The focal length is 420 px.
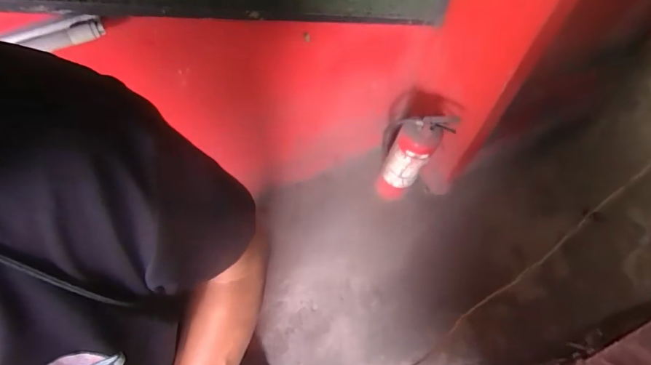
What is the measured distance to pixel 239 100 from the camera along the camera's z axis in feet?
4.484

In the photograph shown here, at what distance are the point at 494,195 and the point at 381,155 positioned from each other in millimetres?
470

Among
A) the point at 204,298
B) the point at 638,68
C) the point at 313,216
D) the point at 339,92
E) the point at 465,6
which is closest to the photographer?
the point at 204,298

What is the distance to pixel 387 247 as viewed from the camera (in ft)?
5.079

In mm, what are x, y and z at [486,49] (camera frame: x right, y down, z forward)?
(473, -390, 1228)

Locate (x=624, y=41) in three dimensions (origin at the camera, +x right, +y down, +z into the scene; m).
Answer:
(1.382, -0.651, 1.936)

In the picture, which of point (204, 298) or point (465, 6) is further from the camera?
point (465, 6)

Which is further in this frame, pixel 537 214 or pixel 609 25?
pixel 609 25

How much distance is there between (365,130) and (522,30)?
1.847 feet

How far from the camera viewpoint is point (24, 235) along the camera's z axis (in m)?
0.194

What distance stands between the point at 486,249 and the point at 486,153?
1.437 feet

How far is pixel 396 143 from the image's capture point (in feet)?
4.352

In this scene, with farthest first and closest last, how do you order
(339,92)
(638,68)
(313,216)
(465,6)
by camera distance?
(638,68), (313,216), (339,92), (465,6)

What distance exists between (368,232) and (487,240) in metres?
0.421

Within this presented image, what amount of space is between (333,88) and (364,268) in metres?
0.661

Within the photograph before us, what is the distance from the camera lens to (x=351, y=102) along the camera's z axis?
1.430 m

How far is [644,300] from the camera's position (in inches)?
58.40

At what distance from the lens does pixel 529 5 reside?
1107mm

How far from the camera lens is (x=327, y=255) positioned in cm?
158.6

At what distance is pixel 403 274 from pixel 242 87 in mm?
853

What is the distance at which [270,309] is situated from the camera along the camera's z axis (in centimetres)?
144.7

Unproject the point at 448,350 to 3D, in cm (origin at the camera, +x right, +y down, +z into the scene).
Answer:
(39.9, 54.6, 136.3)

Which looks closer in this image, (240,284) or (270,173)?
(240,284)
